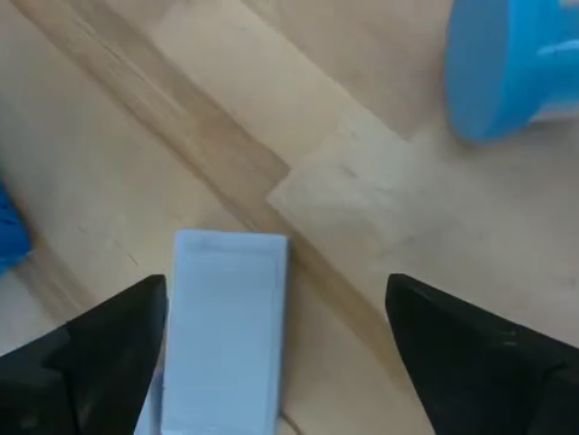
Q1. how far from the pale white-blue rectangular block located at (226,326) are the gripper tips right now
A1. 0.019 meters.

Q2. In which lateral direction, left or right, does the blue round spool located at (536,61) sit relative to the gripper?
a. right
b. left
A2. a

